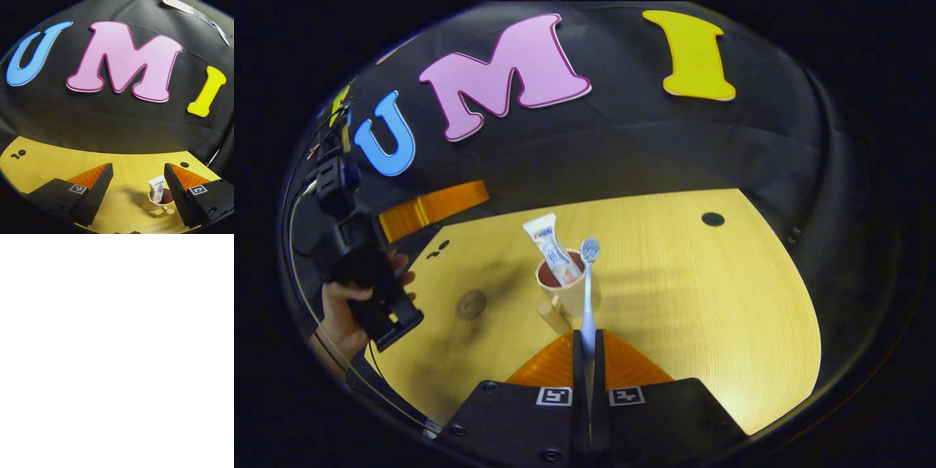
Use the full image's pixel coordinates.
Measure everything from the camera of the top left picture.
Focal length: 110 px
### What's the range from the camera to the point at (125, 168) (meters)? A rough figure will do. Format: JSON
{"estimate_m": 0.40}

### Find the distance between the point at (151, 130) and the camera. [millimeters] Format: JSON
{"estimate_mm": 421}

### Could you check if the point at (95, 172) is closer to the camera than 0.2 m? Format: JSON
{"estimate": true}

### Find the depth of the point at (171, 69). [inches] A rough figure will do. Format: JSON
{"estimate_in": 12}

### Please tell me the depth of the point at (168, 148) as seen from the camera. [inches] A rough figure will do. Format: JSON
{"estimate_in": 20}

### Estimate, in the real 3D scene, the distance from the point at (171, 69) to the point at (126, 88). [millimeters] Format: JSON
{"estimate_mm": 188}

